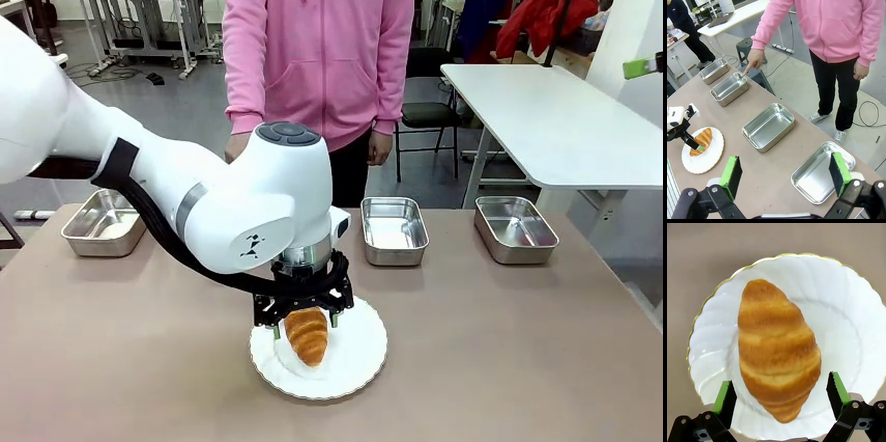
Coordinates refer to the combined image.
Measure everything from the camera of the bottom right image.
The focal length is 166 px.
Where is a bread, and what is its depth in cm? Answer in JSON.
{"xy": [776, 351], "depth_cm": 11.2}
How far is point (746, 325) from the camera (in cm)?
11.6
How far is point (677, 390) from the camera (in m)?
0.182
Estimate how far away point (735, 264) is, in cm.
13.6
